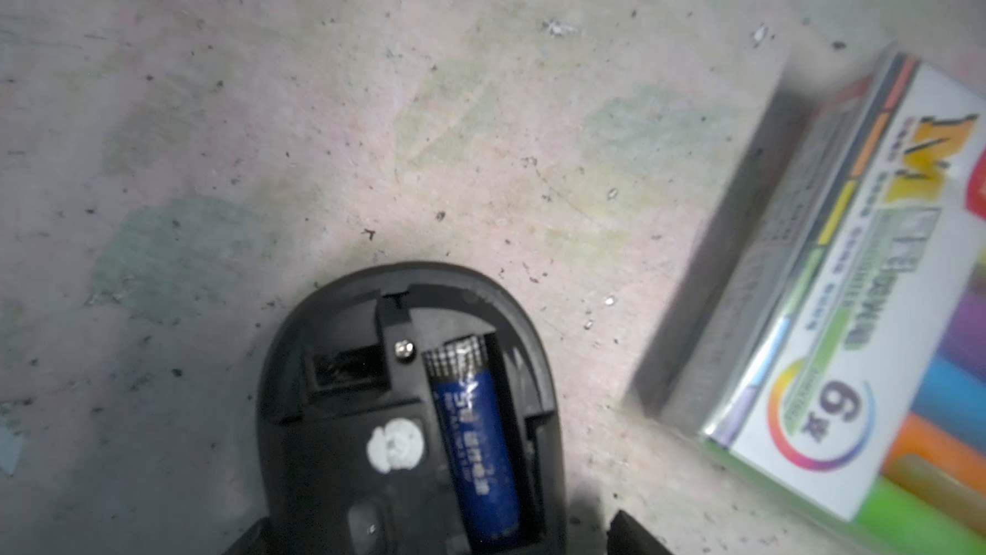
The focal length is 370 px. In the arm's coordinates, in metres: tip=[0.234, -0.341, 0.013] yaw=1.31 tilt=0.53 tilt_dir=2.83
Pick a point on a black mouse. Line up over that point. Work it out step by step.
Black mouse: at (413, 415)
Where the gripper would land: (444, 522)
Offset right in the image ~ -0.007 m
Offset up in the image ~ 0.029 m
Image right, in the arm's axes = (cos(yaw), sin(yaw)) = (cos(1.31), sin(1.31)) = (0.258, 0.966)
Image up, in the arm's axes = (-sin(yaw), cos(yaw)) = (-0.966, 0.258)
Move = offset right * image right + offset up * image up = -0.007 * (0.258, 0.966) + 0.029 * (-0.966, 0.258) = (-0.030, 0.001) m
Target = tip + move = (0.234, -0.341) + (-0.030, 0.001) = (0.204, -0.340) m
Length of the move = sqrt((-0.030)**2 + 0.001**2) = 0.030 m
Lined up before the move (within 0.02 m)? 0.030 >= 0.02, so no
